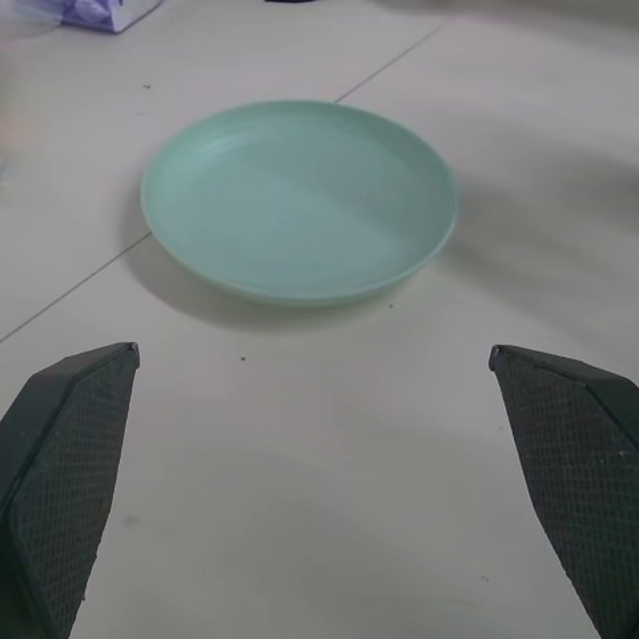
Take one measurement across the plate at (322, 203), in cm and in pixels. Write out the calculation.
Real size ≈ 18.6 cm
Edge pixels: (140, 203), (458, 203)
Size in the image = 458 − 140 = 318 px
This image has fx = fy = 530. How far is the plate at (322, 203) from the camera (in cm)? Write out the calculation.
Distance = focal length × real size / size in the image = 530 × 18.6 / 318 = 31.0 cm
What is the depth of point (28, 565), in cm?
6.0
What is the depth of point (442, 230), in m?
0.297
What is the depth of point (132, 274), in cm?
30.3
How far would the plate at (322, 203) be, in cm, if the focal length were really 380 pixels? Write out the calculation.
Distance = focal length × real size / size in the image = 380 × 18.6 / 318 = 22.2 cm
